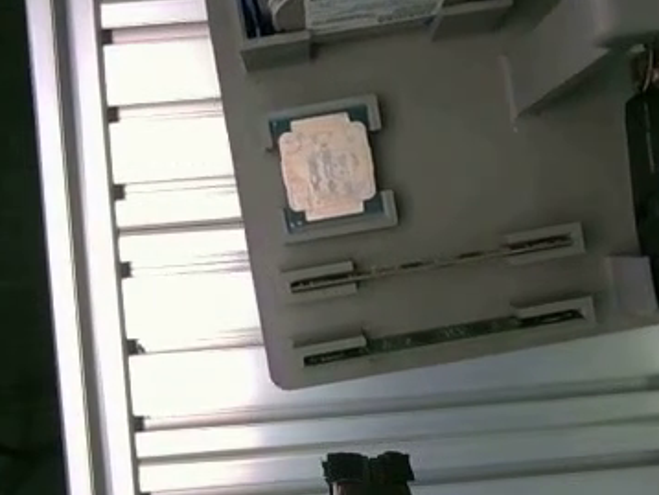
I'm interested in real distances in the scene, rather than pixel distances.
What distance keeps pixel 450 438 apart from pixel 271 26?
221 mm

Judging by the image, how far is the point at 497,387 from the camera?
0.371m

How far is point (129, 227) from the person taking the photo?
0.372m

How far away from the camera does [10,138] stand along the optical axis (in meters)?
1.187

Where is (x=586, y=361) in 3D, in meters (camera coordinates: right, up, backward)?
(0.132, -0.059, -0.372)

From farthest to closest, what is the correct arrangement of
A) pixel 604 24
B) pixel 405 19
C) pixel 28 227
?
pixel 28 227
pixel 405 19
pixel 604 24

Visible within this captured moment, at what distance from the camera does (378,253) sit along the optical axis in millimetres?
363

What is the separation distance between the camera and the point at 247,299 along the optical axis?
1.218 ft

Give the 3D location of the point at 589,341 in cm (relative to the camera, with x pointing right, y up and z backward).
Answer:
(13.4, -4.8, -37.1)

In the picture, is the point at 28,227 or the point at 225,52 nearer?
the point at 225,52

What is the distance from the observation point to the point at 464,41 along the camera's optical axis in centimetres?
36.3

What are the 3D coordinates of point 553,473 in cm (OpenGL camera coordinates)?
(11.6, -11.7, -37.2)

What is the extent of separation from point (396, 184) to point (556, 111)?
0.291ft

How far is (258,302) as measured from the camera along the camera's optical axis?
36.5cm

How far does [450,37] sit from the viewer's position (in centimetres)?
36.1

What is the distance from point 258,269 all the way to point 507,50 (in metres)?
0.166

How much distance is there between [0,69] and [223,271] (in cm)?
100.0

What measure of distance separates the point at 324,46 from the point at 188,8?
0.240 feet

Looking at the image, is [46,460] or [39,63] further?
[46,460]

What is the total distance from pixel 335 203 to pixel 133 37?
0.448ft

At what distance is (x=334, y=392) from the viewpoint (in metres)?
0.371

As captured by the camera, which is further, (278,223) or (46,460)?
(46,460)

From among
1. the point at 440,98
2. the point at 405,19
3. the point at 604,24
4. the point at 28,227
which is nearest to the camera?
the point at 604,24
